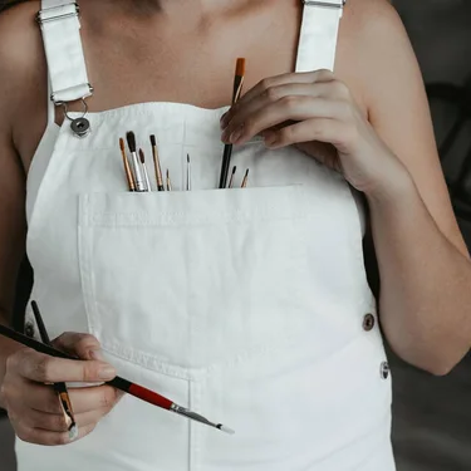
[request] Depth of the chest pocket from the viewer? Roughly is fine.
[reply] ~1.17 meters
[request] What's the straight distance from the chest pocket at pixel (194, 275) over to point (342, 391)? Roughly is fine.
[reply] ~0.17 meters
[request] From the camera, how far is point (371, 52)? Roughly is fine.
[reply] ~1.20 meters
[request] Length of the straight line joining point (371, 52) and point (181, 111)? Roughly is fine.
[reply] ~0.18 meters
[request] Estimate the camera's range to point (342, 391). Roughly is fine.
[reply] ~1.19 meters
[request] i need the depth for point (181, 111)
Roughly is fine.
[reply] ~1.21 meters
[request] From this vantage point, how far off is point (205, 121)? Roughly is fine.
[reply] ~1.20 meters
